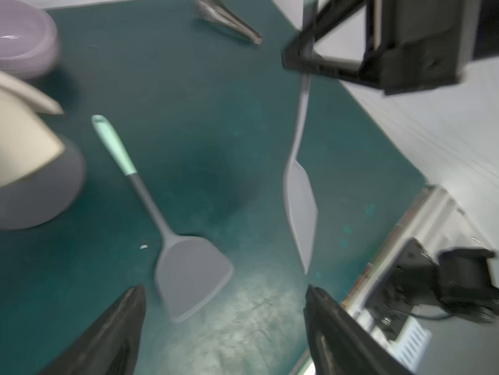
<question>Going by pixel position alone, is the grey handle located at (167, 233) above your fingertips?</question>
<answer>yes</answer>
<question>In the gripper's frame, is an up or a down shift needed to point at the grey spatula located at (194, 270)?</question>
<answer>down</answer>
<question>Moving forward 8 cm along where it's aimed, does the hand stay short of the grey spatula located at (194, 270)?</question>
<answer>yes</answer>
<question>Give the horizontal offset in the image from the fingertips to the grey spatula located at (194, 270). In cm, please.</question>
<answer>4.2 cm left</answer>
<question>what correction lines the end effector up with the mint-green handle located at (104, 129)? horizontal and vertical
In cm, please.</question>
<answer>19.3 cm left, 0.5 cm up</answer>
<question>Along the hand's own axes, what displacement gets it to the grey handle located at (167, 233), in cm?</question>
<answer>8.5 cm left, 11.6 cm down, 18.1 cm forward</answer>
